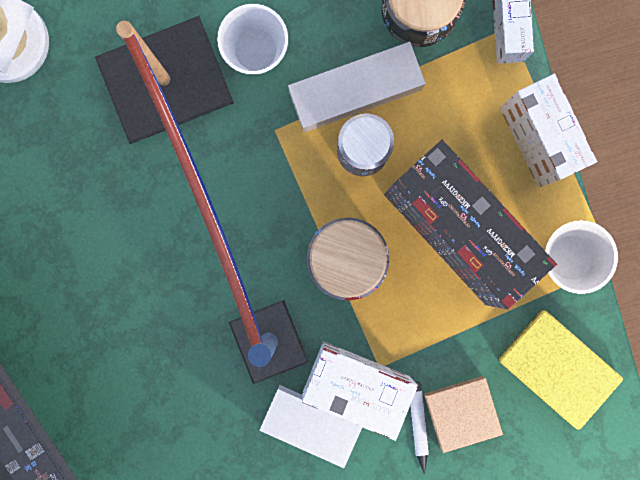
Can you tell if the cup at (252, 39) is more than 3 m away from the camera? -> No
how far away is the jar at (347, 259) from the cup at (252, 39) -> 0.27 m
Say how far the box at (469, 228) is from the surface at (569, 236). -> 0.25 m
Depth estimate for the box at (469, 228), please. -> 1.64 m
